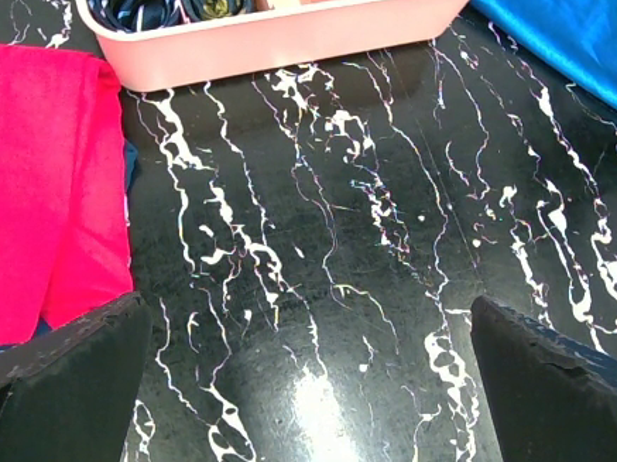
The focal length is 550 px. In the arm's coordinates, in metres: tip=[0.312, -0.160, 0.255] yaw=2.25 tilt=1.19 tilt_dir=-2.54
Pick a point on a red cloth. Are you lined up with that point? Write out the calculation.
Red cloth: at (19, 123)
Going straight down, the gripper lands at: (247, 373)
Gap right in the image ≈ -0.160 m
Gap up in the image ≈ 0.152 m
Image right, in the arm's axes = (cos(yaw), sin(yaw)) = (cos(2.25), sin(2.25)) = (-0.628, 0.778)
Image up, in the arm's axes = (-sin(yaw), cos(yaw)) = (-0.778, -0.628)
Move = gap right × image right + gap up × image up = -0.160 × (-0.628, 0.778) + 0.152 × (-0.778, -0.628) = (-0.018, -0.220) m
Goal = tip + move = (0.312, -0.160) + (-0.018, -0.220) = (0.294, -0.380) m
Length of the move = √((-0.018)² + (-0.220)²) = 0.221 m
Lined up (within 0.02 m)? 0.221 ≥ 0.02, so no
